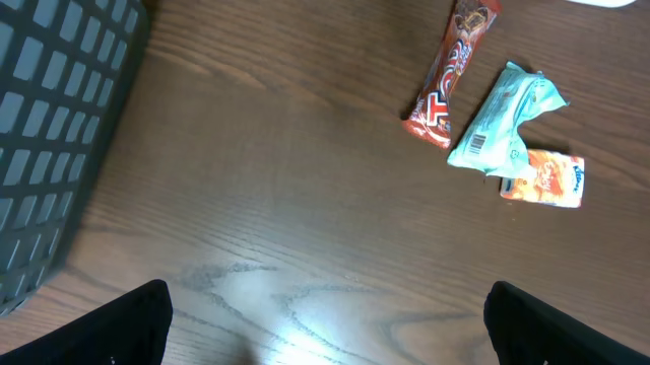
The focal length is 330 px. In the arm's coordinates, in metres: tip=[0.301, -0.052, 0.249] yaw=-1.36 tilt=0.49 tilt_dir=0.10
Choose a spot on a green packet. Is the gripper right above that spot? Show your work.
Green packet: pixel (491, 151)
Where the gripper would land: (311, 220)
Gap right in the picture ≈ 0.180 m
Gap up in the picture ≈ 0.075 m
Picture right, in the arm's axes = (cos(yaw), sin(yaw)) = (cos(-1.36), sin(-1.36)) = (0.209, -0.978)
Picture up, in the arm's axes = (-sin(yaw), cos(yaw)) = (0.978, 0.209)
Move = gap right · picture right + gap up · picture up = 0.180 · (0.209, -0.978) + 0.075 · (0.978, 0.209) = (0.111, -0.160) m
Goal = tip + move = (0.301, -0.052) + (0.111, -0.160) = (0.412, -0.212) m
Distance to move = √(0.111² + (-0.160)²) = 0.195 m
Lined up (within 0.02 m)? 0.195 ≥ 0.02, so no
